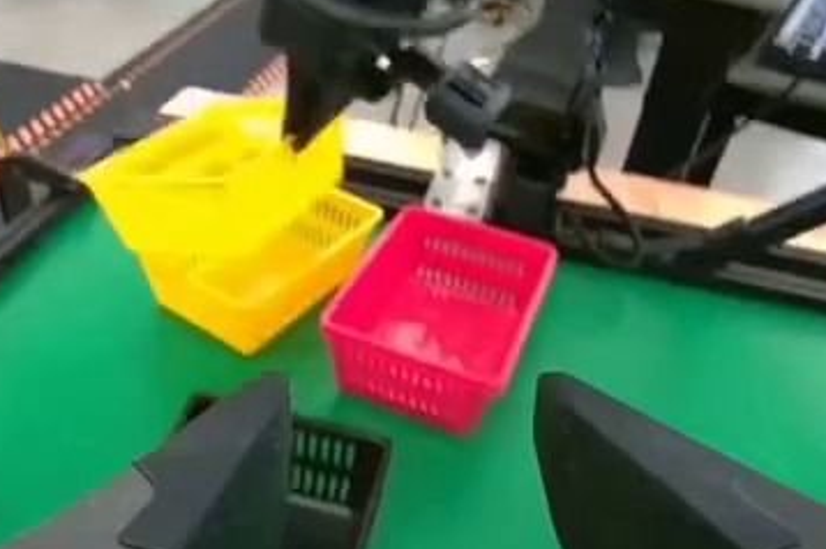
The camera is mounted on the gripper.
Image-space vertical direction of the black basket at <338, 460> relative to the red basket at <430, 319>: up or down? down
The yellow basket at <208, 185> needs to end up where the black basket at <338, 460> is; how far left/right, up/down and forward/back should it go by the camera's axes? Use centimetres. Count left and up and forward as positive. (-7.5, -15.2, -3.4)
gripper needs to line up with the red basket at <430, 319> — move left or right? right
